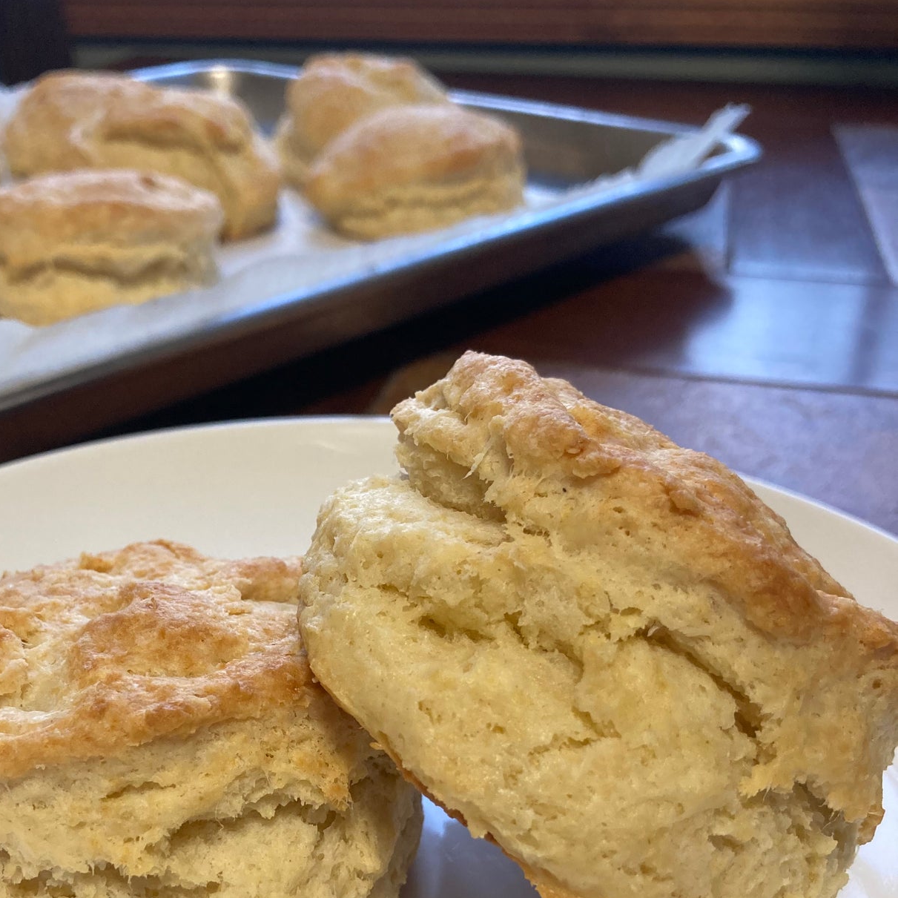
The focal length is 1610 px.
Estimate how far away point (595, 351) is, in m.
0.394
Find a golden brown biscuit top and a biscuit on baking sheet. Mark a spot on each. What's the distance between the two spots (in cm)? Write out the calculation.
Golden brown biscuit top: at (94, 213), depth ≈ 39.2 cm
Biscuit on baking sheet: at (148, 141), depth ≈ 46.8 cm
Gap across the image ≈ 4.2 cm
Depth gap = 46.8 − 39.2 = 7.6 cm
Distance = √(gap across the image² + depth gap²) = √(4.2² + 7.6²) = 8.7 cm
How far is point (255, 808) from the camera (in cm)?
24.2
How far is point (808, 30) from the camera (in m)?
0.594
